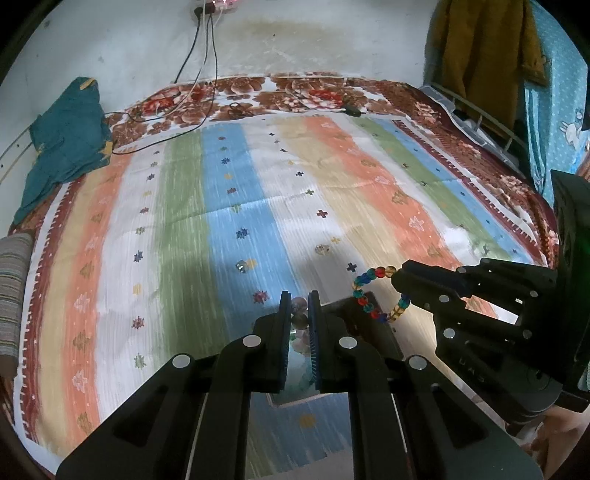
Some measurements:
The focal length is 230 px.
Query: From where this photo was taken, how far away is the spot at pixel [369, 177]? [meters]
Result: Around 0.487 m.
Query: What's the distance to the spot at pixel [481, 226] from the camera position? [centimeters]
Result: Around 43.9 cm.
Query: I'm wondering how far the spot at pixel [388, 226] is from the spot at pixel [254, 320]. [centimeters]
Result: Around 28.9 cm.
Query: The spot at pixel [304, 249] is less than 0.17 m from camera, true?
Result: No.
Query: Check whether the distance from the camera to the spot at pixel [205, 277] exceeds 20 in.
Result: No.
